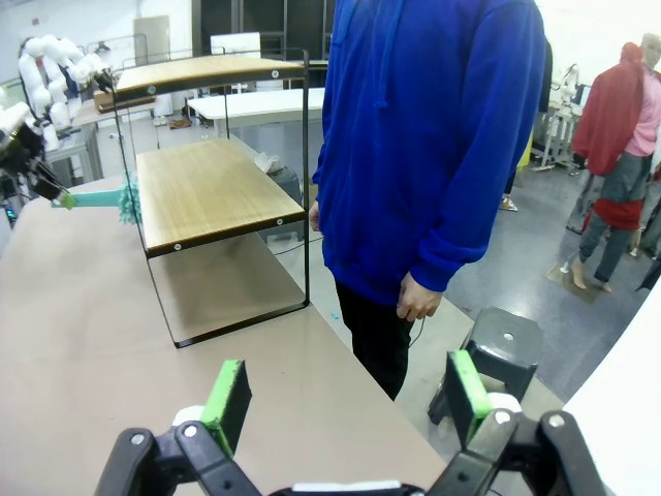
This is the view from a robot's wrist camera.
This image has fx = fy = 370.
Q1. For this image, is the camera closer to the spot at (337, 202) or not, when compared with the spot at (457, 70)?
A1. no

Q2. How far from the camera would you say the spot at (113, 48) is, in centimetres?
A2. I'd say 464.7 centimetres.

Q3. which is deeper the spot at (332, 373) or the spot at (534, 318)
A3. Looks like the spot at (534, 318).

